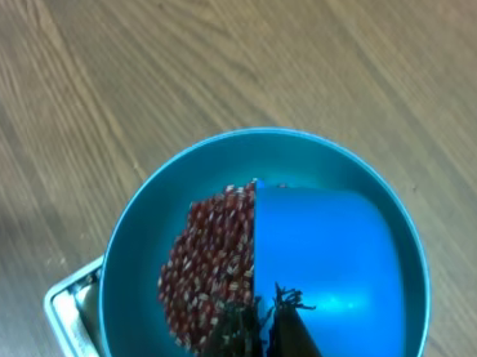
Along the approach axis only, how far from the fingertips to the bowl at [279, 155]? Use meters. around 0.160 m
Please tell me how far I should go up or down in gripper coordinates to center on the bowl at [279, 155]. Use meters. 0.024 m down
